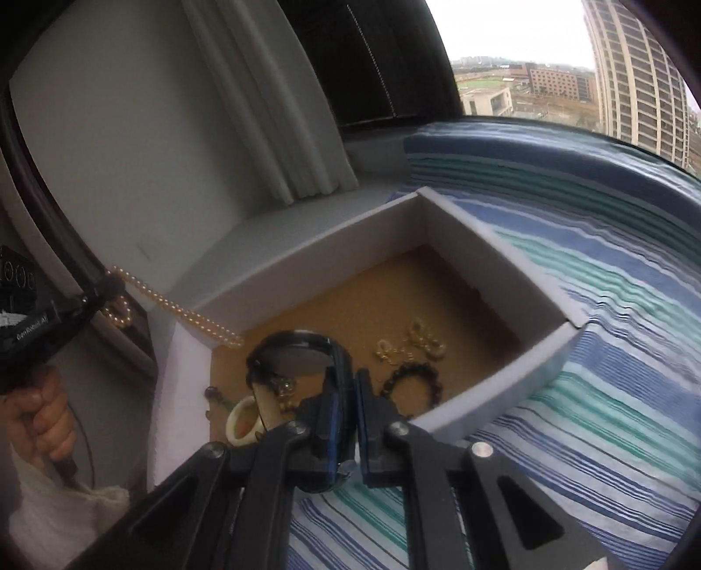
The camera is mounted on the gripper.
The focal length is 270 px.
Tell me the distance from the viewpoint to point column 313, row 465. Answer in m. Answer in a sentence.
Point column 313, row 465 lies at roughly 0.067 metres from the camera.

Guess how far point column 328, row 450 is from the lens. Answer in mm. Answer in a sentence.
The distance between the lens and point column 328, row 450 is 71 millimetres.

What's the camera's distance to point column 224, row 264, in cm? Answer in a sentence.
The camera sees point column 224, row 264 at a depth of 69.3 centimetres.

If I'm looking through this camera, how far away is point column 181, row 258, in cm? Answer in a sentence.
In camera coordinates, point column 181, row 258 has a depth of 78.0 centimetres.

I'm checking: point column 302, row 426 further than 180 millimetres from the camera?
nope

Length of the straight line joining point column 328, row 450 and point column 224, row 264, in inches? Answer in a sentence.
The direct distance between point column 328, row 450 and point column 224, row 264 works out to 28.4 inches.

